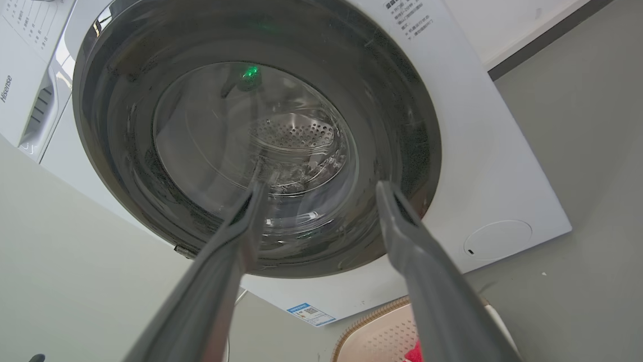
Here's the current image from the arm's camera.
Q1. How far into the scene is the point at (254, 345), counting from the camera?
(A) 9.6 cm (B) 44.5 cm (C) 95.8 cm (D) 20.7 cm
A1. C

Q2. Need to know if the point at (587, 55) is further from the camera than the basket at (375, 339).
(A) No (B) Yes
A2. B

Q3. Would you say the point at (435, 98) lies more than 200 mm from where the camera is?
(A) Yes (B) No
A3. A

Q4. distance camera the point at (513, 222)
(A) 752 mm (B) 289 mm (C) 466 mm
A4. C

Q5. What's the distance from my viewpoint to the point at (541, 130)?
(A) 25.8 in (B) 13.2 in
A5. A

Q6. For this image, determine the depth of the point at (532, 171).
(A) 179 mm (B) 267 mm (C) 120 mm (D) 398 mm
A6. D

